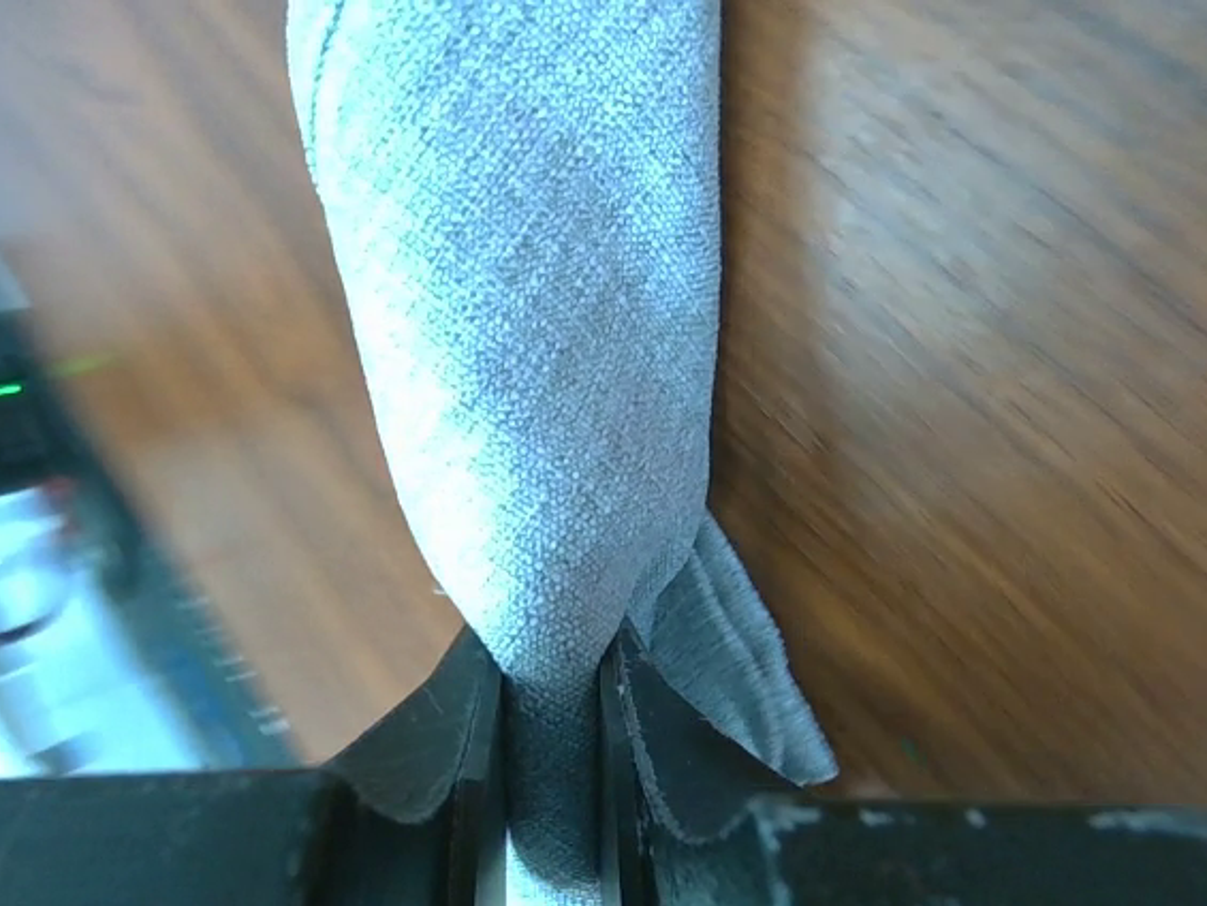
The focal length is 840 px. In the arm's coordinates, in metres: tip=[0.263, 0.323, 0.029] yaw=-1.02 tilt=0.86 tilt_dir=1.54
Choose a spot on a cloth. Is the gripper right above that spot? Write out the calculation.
Cloth: pixel (511, 154)
Going straight down, the gripper lands at: (626, 588)
Error right in the image: about 0.009 m (as if seen from straight overhead; perspective puts the point's pixel left of the landing spot)
Error up in the image: about 0.077 m
Image right, in the arm's axes = (cos(yaw), sin(yaw)) = (cos(-1.02), sin(-1.02)) = (0.523, -0.852)
Image up, in the arm's axes = (-sin(yaw), cos(yaw)) = (0.852, 0.523)
Move = error right * image right + error up * image up = 0.009 * (0.523, -0.852) + 0.077 * (0.852, 0.523) = (0.070, 0.033) m
New position = tip + move = (0.263, 0.323) + (0.070, 0.033) = (0.333, 0.356) m
Distance to move = sqrt(0.070^2 + 0.033^2) = 0.077 m
Lined up (within 0.02 m)? 0.077 >= 0.02, so no
